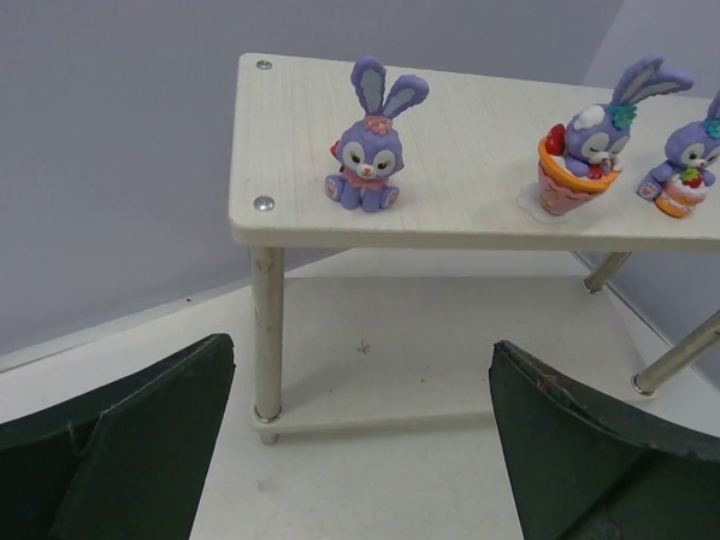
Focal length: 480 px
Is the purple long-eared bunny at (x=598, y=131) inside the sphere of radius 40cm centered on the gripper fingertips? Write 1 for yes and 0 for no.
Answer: 1
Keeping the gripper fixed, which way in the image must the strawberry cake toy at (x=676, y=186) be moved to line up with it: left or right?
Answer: Left.
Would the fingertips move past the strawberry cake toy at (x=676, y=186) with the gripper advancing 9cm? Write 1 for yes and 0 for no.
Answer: 0
